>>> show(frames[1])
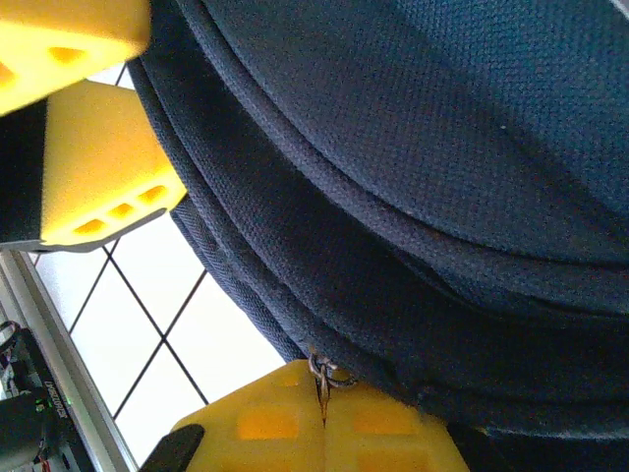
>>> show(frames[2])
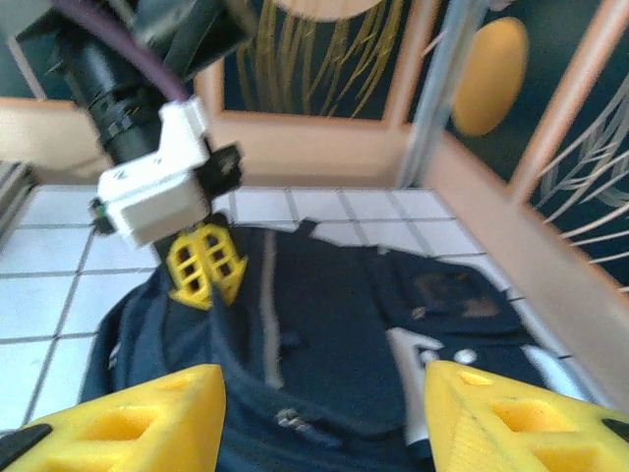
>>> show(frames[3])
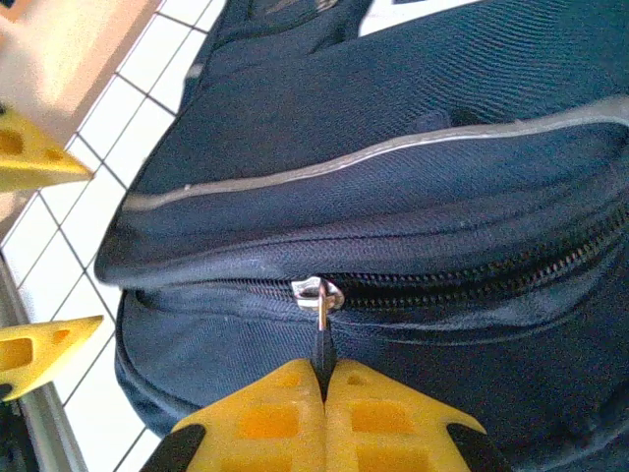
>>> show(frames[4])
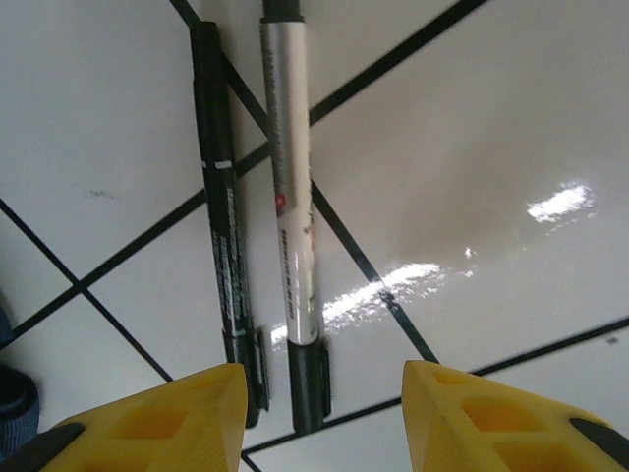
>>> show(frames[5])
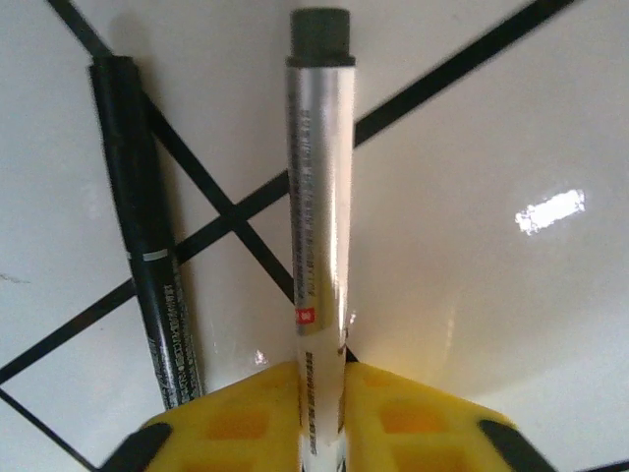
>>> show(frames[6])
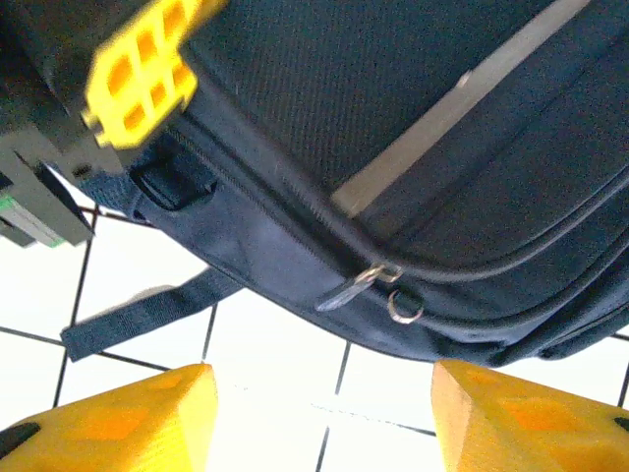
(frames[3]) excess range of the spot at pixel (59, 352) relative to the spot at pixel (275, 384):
7.2 centimeters
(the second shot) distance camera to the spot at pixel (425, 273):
46.6 centimeters
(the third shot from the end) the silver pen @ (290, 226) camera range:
11.0 centimeters
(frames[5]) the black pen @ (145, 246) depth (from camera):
7.5 centimeters
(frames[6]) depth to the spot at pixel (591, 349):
27.4 centimeters
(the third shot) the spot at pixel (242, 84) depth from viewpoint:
22.3 centimeters
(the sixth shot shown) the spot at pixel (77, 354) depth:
28.2 centimeters
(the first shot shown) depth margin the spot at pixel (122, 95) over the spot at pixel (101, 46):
5.4 centimeters
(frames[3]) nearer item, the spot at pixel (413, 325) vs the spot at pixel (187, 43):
The spot at pixel (413, 325)
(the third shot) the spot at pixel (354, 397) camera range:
7.1 centimeters
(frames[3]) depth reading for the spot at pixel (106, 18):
55.5 centimeters
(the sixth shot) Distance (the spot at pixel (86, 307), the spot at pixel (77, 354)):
3.6 centimeters
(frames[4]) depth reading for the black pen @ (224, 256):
11.8 centimeters
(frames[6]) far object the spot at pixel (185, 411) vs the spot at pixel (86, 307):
The spot at pixel (86, 307)
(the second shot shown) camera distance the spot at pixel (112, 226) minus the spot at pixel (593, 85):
-22.6 centimeters
